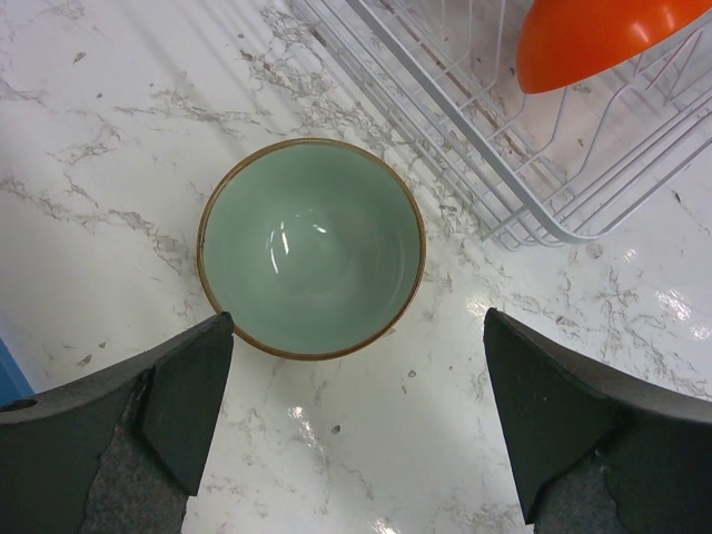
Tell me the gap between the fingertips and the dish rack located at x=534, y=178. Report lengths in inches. around 9.4 in
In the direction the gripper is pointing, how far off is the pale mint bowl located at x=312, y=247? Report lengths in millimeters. around 106 mm
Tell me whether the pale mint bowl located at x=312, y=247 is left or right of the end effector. left
